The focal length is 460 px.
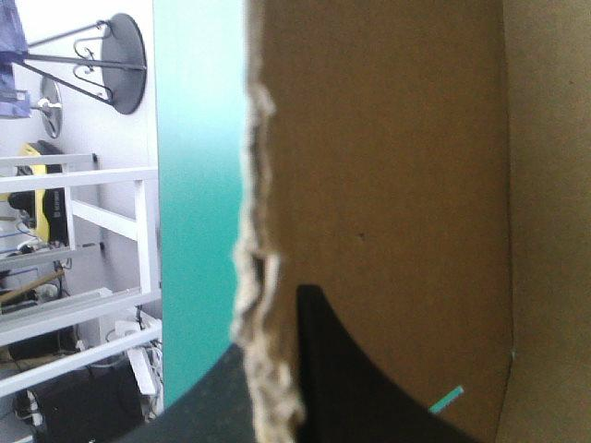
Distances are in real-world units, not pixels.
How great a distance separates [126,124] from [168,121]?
1965 millimetres

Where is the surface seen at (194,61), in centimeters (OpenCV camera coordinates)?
(-10.5, -14.8, 49.4)

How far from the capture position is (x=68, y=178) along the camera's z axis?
2101 mm

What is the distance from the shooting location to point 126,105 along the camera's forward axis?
2.33 meters

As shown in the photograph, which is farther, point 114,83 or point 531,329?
point 114,83

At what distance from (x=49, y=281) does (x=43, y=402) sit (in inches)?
35.72

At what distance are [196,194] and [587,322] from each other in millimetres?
399

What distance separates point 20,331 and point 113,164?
3.378 ft

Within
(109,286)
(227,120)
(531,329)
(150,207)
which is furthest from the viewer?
(109,286)

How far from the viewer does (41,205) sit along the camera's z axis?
303.6cm

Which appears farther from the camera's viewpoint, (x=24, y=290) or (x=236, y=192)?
(x=24, y=290)

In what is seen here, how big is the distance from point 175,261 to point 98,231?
2634 millimetres

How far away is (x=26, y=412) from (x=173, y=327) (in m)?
3.13

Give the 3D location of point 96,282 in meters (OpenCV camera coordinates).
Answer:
(-1.311, 0.567, 3.089)

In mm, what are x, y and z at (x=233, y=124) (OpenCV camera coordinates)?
(-59, -75, 457)

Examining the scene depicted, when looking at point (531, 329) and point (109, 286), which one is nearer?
point (531, 329)

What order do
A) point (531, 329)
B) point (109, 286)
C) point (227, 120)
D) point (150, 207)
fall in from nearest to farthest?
point (531, 329)
point (227, 120)
point (150, 207)
point (109, 286)

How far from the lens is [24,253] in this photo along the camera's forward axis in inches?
128.15

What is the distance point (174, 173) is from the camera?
22.26 inches

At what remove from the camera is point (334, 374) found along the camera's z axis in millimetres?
77

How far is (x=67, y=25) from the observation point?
268.3 centimetres

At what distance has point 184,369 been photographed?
0.61 meters

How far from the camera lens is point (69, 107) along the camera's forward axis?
2.90 metres
